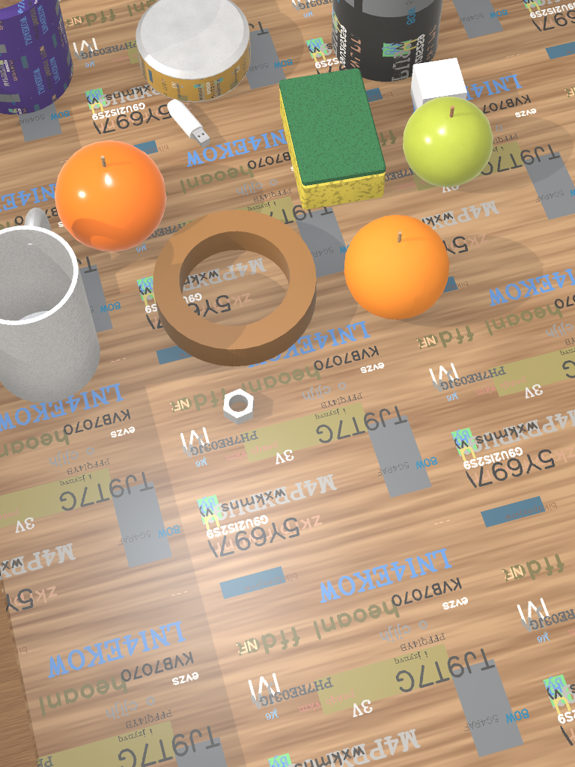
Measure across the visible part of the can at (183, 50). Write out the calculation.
Real size ≈ 8.3 cm
Edges: (138, 50), (250, 50)
Size in the image = 250 - 138 = 112 px
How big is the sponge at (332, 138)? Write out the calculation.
Real size ≈ 9.8 cm
Edges: (318, 74), (347, 202)
Size in the image = √((347 - 318)² + (202 - 74)²) = 131 px
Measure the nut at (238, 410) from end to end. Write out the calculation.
Real size ≈ 2.4 cm
Edges: (238, 389), (238, 424)
Size in the image = 424 - 389 = 35 px
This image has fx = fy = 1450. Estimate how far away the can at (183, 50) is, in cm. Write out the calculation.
Depth = focal length · real size / size in the image = 1450 · 8.3 / 112 = 107.5 cm
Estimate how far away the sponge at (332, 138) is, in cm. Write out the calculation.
Depth = focal length · real size / size in the image = 1450 · 9.8 / 131 = 108.5 cm
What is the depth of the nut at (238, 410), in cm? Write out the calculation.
Depth = focal length · real size / size in the image = 1450 · 2.4 / 35 = 99.4 cm
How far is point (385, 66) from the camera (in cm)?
107.4
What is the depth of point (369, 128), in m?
1.032
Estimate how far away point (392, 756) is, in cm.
86.3
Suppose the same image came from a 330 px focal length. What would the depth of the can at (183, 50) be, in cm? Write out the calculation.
Depth = focal length · real size / size in the image = 330 · 8.3 / 112 = 24.5 cm
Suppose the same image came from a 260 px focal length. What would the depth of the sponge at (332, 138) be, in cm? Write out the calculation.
Depth = focal length · real size / size in the image = 260 · 9.8 / 131 = 19.5 cm
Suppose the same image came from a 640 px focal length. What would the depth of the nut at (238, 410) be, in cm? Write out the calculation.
Depth = focal length · real size / size in the image = 640 · 2.4 / 35 = 43.9 cm
